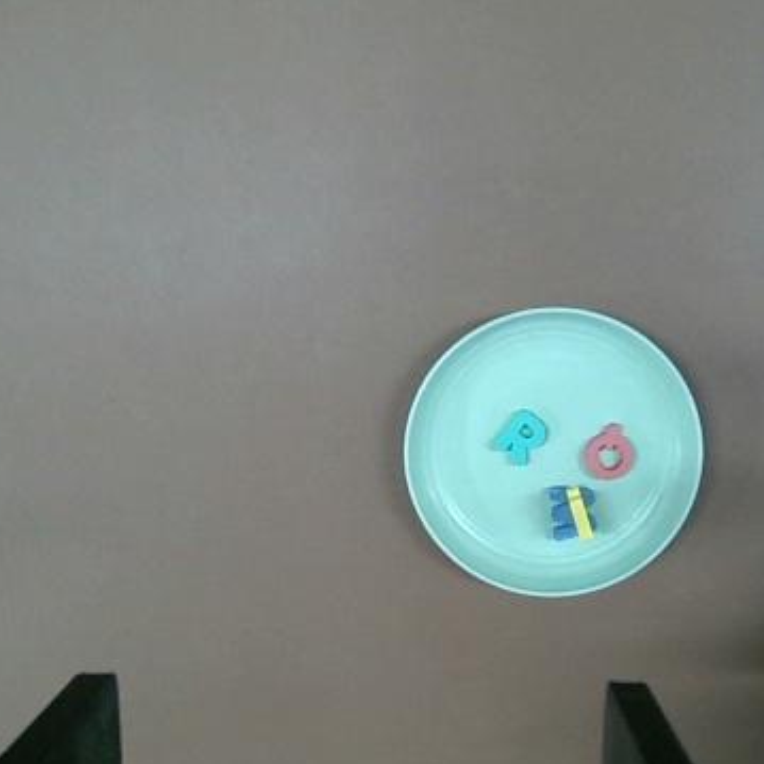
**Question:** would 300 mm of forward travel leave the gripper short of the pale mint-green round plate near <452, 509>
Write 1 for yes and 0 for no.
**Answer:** 1

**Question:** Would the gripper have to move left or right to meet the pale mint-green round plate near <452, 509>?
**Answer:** Right

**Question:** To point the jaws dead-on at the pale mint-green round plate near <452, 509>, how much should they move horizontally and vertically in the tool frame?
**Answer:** Right: 36 mm, then down: 44 mm

